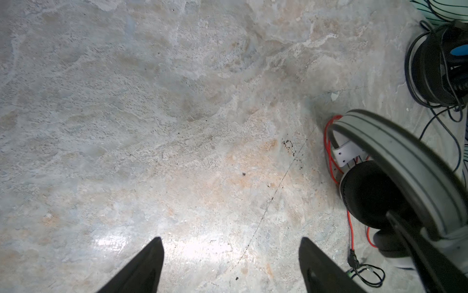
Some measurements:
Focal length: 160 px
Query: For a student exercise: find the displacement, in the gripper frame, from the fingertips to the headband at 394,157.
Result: Right 6.2 inches, then up 0.5 inches, then forward 2.9 inches.
